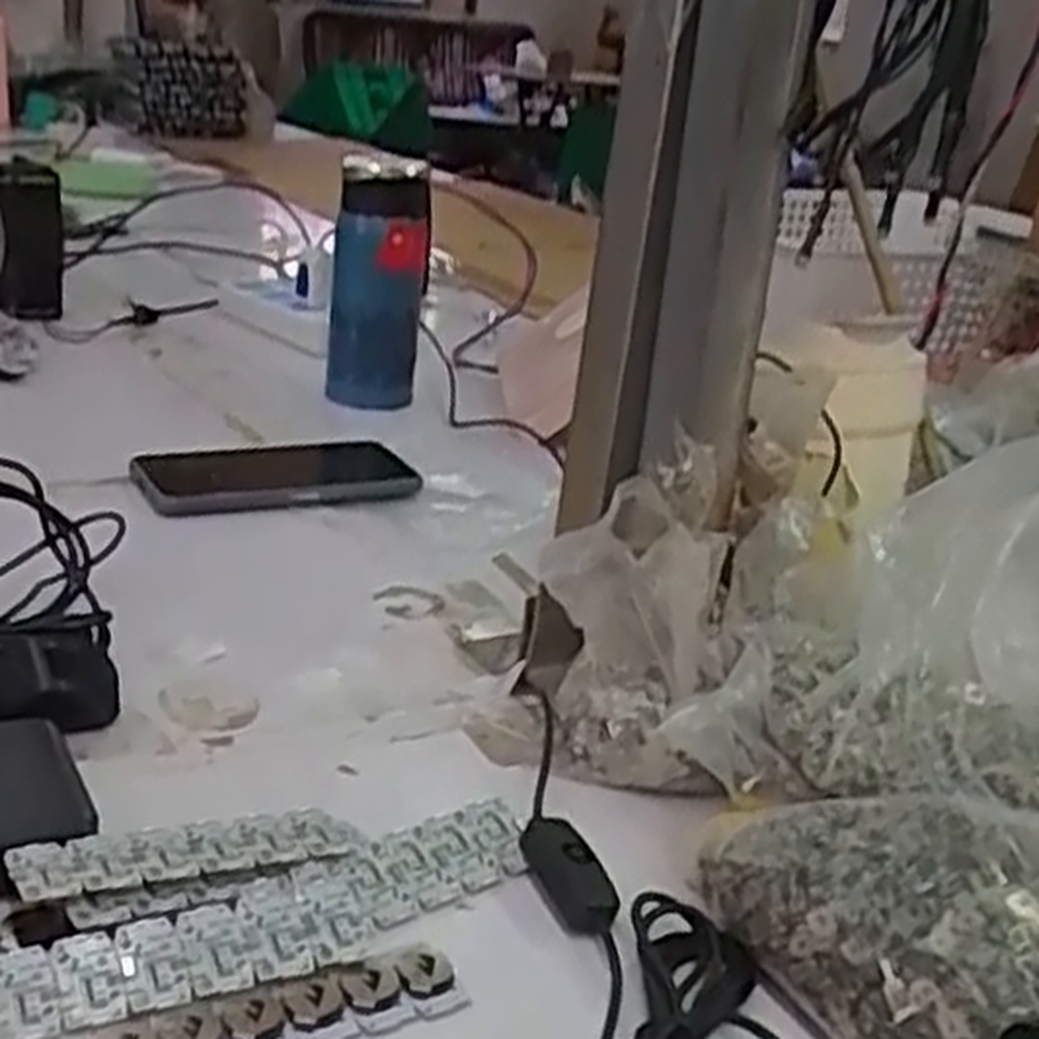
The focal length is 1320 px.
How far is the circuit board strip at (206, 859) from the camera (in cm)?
41.0
